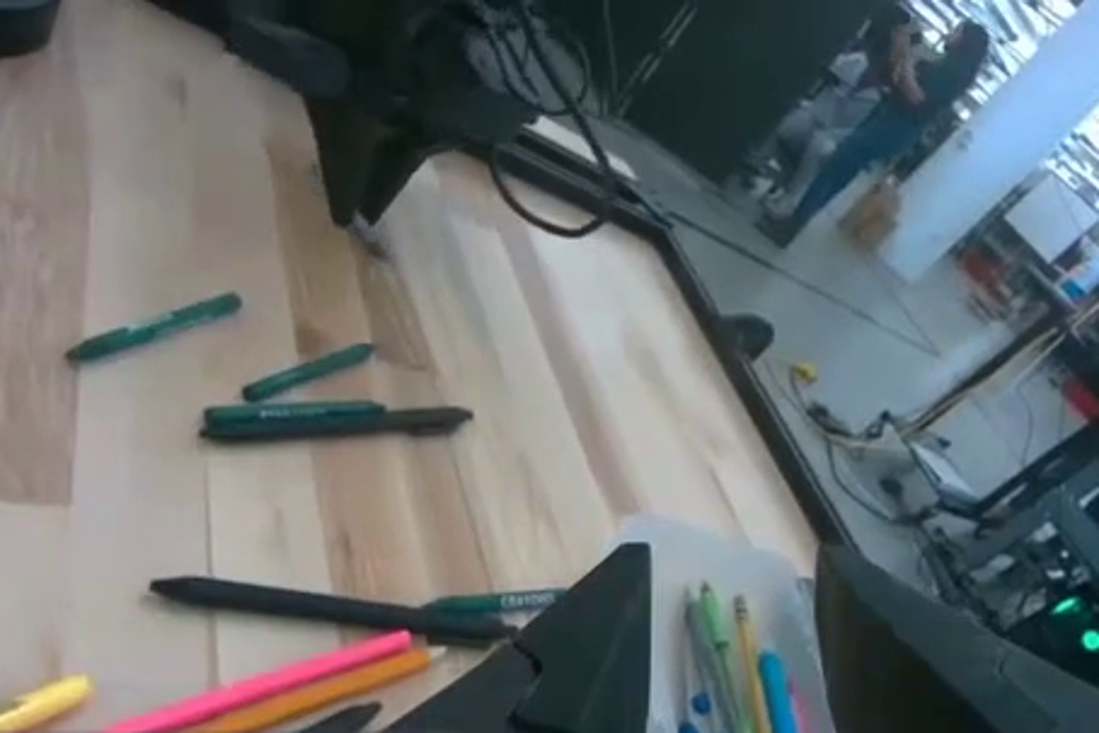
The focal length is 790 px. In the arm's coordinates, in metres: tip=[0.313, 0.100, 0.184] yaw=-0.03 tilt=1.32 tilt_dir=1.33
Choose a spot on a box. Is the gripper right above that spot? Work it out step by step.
Box: pixel (732, 729)
Spot straight below the gripper: below the picture
Gap right in the picture ≈ 0.195 m
Gap up in the picture ≈ 0.140 m
Picture right, in the arm's axes = (cos(yaw), sin(yaw)) = (cos(-0.03), sin(-0.03)) = (1.000, -0.030)
Picture up, in the arm's axes = (-sin(yaw), cos(yaw)) = (0.030, 1.000)
Move = gap right × picture right + gap up × picture up = 0.195 × (1.000, -0.030) + 0.140 × (0.030, 1.000) = (0.199, 0.134) m
Target = tip + move = (0.313, 0.100) + (0.199, 0.134) = (0.512, 0.234) m
Length of the move = √(0.199² + 0.134²) = 0.240 m
Lined up (within 0.02 m)? 0.240 ≥ 0.02, so no
